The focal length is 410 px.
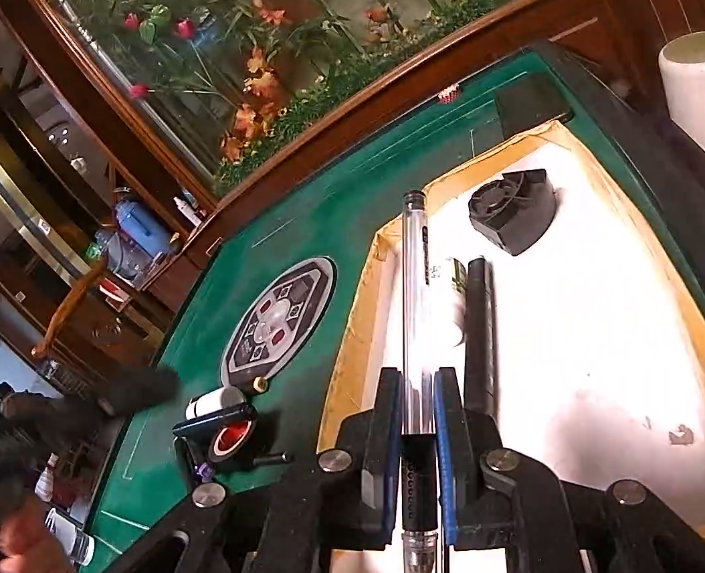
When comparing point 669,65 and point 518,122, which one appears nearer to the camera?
point 518,122

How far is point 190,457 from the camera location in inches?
15.24

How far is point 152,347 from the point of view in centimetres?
136.3

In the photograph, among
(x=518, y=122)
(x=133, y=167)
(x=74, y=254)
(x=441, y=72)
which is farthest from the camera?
(x=74, y=254)

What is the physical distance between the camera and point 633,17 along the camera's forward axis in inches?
33.79

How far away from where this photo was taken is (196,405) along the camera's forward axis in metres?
0.397

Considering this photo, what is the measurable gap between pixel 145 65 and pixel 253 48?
517mm

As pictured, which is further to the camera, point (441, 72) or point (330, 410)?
point (441, 72)

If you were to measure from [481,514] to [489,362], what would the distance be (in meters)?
0.155

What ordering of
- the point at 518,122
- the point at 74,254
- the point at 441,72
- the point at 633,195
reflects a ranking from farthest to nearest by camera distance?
1. the point at 74,254
2. the point at 441,72
3. the point at 518,122
4. the point at 633,195

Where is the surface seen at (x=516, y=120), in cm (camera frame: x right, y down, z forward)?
(17.5, -18.2, 39.7)

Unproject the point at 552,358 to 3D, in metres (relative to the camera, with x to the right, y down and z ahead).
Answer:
(0.102, 0.038, 0.192)

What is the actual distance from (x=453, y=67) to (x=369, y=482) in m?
1.331

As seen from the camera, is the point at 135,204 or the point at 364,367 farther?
the point at 135,204

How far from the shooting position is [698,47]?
0.642 meters

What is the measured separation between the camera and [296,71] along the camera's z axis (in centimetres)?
134.4

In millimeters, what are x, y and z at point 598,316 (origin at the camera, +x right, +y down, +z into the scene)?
(127, 17, 186)

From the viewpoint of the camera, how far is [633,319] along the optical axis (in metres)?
0.168

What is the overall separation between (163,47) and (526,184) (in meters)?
1.631

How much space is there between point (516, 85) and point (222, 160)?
4.760ft

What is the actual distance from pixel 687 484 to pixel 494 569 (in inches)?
3.49

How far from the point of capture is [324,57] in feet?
4.284

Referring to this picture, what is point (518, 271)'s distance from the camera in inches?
9.93
